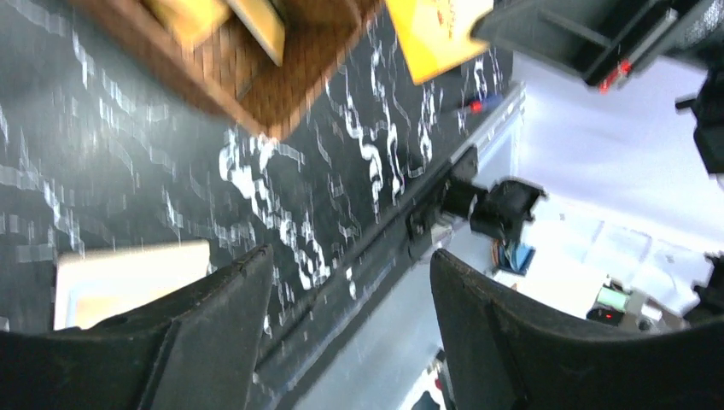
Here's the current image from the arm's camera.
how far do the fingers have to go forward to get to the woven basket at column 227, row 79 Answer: 174 millimetres
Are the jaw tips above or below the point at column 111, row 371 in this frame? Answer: Above
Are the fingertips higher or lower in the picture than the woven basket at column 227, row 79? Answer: Lower
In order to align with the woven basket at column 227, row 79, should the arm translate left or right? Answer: Left
